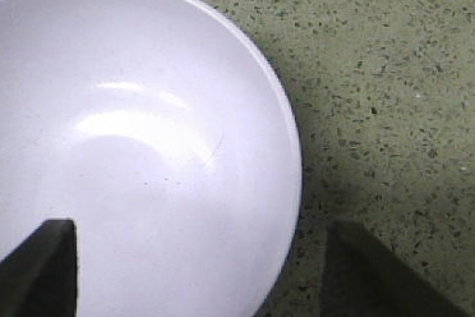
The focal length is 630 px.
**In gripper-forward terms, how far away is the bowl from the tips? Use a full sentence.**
Only counting the approach direction, the bowl is forward of the fingertip plane by 5 inches.

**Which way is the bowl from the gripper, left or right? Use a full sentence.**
The lateral correction needed for the bowl is to the left.

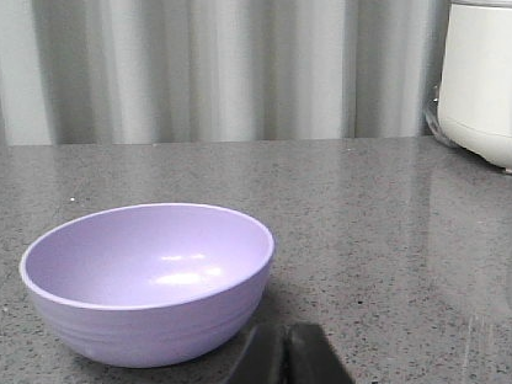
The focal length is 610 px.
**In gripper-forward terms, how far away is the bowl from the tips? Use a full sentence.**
Only counting the approach direction, the bowl is forward of the fingertip plane by 9 inches.

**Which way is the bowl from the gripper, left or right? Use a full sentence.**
The lateral correction needed for the bowl is to the left.

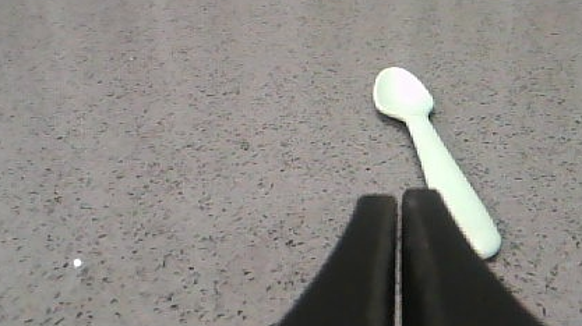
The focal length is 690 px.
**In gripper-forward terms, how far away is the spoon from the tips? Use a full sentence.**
Only counting the approach direction, the spoon is forward of the fingertip plane by 9 inches.

